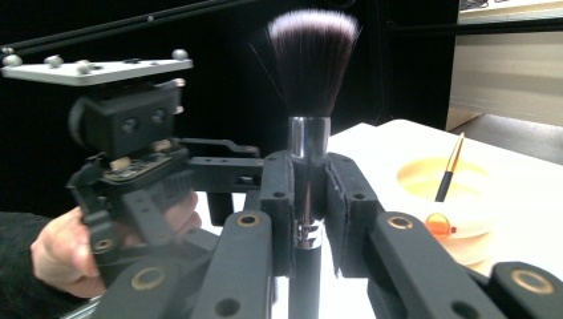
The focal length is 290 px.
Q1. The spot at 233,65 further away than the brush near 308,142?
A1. Yes

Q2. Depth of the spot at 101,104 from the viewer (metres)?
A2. 0.155 metres

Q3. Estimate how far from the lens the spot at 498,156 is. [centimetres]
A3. 46.1 centimetres

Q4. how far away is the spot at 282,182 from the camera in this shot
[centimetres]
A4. 7.7 centimetres

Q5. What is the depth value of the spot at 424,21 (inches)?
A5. 46.6 inches

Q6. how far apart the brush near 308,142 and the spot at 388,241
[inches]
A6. 1.3 inches

